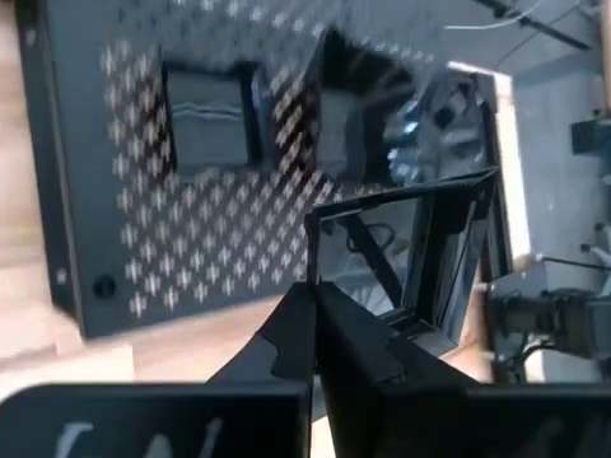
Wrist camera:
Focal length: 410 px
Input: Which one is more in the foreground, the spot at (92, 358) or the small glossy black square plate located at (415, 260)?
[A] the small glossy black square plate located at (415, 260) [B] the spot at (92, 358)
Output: A
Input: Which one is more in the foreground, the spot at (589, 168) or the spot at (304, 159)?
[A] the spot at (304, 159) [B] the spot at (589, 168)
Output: A
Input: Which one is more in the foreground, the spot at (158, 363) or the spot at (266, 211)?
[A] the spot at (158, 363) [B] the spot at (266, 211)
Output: B
